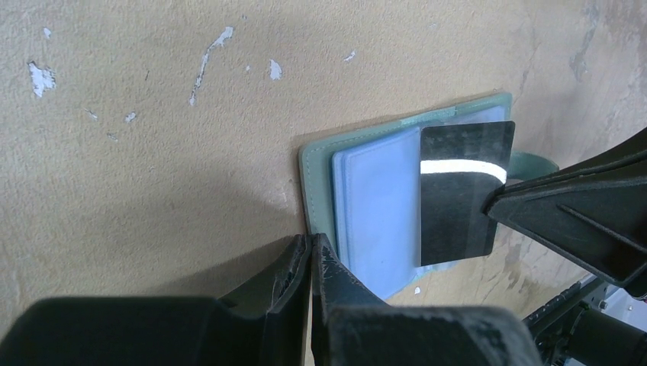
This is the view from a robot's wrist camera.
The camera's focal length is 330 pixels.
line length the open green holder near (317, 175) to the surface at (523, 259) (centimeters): 24.7
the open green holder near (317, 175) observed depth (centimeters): 14.4
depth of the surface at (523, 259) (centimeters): 29.6
